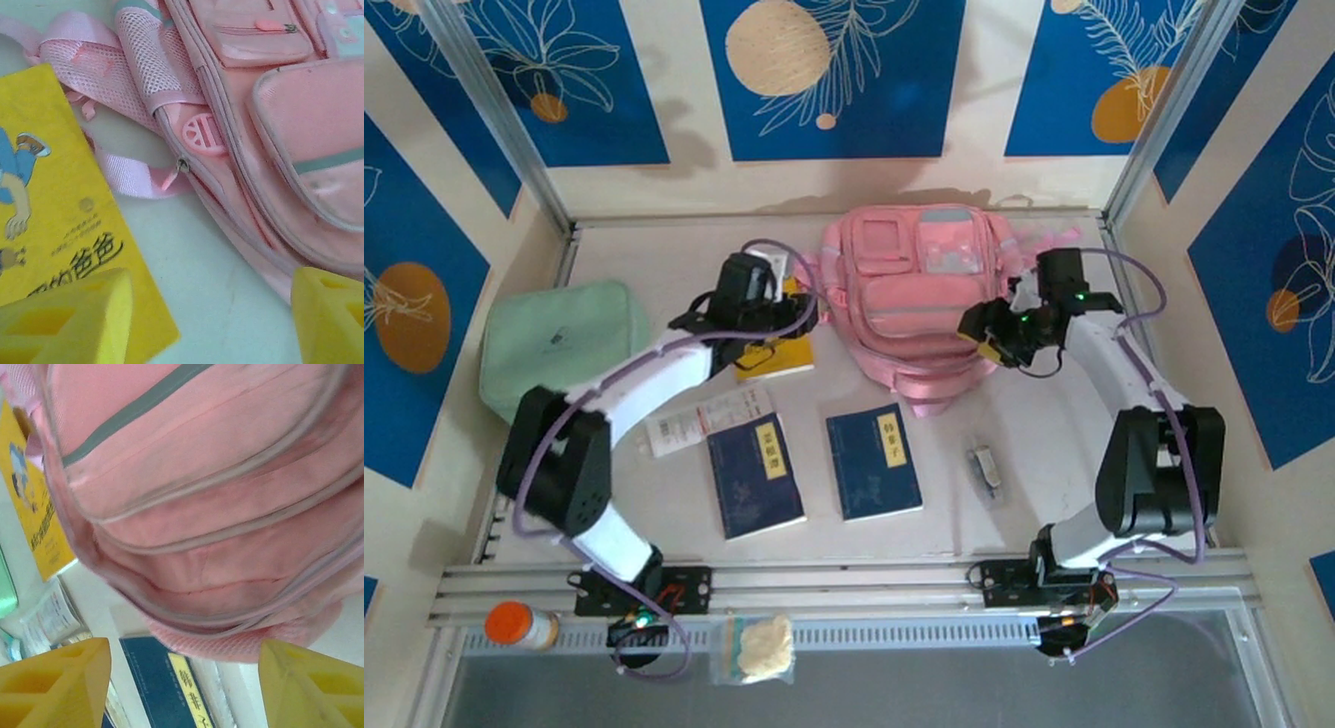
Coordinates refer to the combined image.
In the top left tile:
| TCP lateral offset to the yellow cartoon-cover paperback at (13,205) (millimetres; positive means right) | -125 |
| forward gripper travel left to the yellow cartoon-cover paperback at (13,205) (millimetres) | 103 |
